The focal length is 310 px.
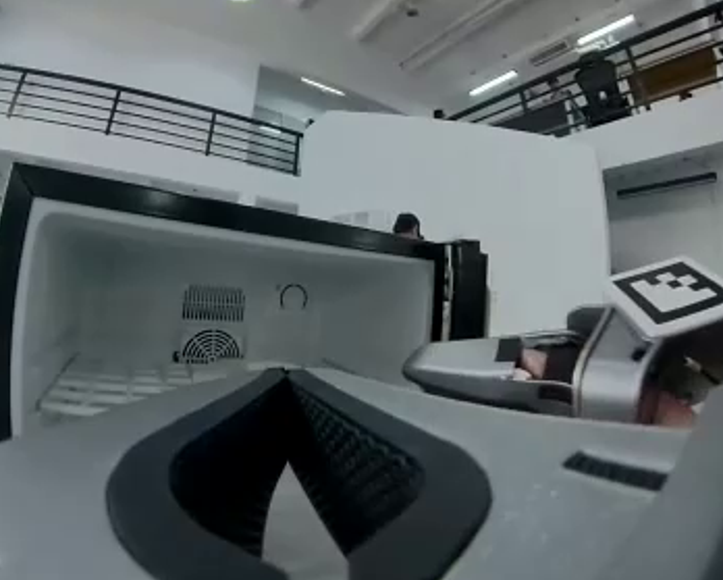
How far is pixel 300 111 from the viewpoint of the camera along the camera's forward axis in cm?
464.2

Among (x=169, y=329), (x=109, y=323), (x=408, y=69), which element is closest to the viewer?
(x=109, y=323)

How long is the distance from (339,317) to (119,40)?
4.962m

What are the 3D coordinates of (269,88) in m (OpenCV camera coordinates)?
(-1.415, -3.265, 4.245)

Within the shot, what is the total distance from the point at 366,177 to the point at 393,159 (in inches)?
16.27

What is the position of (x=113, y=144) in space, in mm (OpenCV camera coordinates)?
(-3024, -1701, 2794)

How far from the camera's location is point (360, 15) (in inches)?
164.05

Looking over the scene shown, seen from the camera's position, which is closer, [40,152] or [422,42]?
[40,152]

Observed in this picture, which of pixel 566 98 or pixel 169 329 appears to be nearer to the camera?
pixel 169 329

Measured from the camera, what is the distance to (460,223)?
2.458 metres

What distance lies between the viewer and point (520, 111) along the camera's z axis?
133.82 inches

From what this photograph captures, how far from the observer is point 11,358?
130mm

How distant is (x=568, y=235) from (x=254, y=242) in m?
2.172

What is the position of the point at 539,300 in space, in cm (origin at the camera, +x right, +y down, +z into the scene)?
(115.7, 9.9, 202.5)

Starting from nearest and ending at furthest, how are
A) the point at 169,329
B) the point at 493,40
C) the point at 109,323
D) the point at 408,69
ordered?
the point at 109,323 → the point at 169,329 → the point at 493,40 → the point at 408,69

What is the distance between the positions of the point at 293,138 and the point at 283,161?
0.479m

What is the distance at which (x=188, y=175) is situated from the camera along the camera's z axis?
345.4 centimetres

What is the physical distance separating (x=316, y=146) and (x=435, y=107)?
356.1 cm

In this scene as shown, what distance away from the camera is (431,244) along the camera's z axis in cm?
35.7

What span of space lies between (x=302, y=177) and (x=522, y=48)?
5077 millimetres

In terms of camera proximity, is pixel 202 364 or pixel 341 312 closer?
pixel 202 364

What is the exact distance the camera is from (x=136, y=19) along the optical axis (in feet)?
8.359

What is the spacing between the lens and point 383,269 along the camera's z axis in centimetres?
36.6
